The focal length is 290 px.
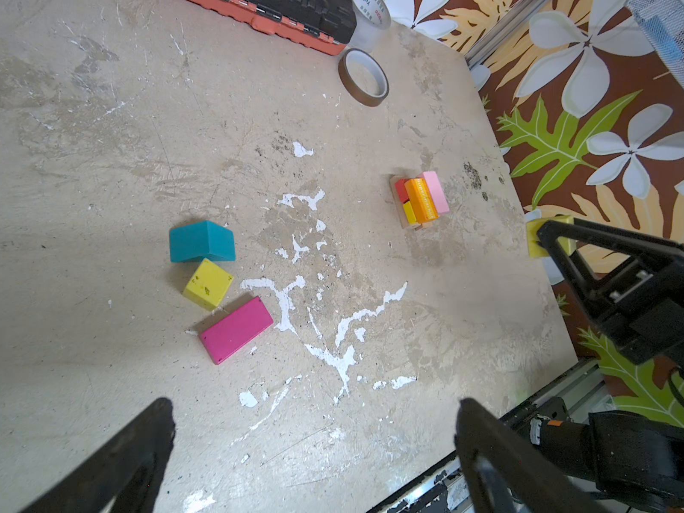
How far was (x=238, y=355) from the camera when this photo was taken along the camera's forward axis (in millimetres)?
257

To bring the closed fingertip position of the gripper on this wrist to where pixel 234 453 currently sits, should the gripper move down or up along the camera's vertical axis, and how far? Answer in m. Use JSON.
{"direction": "down", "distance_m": 0.104}

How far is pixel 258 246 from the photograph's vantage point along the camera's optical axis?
0.975ft

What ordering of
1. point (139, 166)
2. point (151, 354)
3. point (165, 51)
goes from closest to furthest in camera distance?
point (151, 354)
point (139, 166)
point (165, 51)

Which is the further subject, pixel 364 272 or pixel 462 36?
pixel 462 36

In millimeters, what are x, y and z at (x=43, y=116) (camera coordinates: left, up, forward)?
(251, 110, 218)

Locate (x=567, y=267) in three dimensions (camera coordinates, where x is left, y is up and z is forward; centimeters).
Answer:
(-18.7, -0.8, 26.1)

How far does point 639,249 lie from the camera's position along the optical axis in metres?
0.23

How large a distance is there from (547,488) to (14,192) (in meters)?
0.33

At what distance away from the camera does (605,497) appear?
1.278ft

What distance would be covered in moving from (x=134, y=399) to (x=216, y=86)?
0.31 m

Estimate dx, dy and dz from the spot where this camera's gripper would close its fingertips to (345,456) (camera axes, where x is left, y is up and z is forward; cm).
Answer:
(-1.2, -13.6, 19.6)

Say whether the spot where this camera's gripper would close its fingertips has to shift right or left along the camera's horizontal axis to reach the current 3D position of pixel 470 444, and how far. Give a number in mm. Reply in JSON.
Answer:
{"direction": "right", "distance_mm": 48}

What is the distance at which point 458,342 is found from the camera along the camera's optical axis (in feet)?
1.42

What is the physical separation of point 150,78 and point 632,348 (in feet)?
1.53

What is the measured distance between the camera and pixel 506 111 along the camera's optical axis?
0.77 m

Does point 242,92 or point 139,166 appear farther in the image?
point 242,92

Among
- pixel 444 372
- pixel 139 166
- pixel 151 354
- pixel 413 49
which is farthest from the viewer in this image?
pixel 413 49

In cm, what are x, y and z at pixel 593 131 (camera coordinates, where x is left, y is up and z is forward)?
(-50.7, 23.9, 63.7)

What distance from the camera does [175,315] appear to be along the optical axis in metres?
0.24

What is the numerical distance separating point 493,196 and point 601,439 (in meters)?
0.40

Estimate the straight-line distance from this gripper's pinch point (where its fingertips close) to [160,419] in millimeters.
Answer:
47

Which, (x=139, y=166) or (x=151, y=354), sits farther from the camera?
(x=139, y=166)

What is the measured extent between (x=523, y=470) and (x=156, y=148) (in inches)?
12.90

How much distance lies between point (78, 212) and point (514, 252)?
0.67 m

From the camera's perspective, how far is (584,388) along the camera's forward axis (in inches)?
23.20

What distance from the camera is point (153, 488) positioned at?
0.08 metres
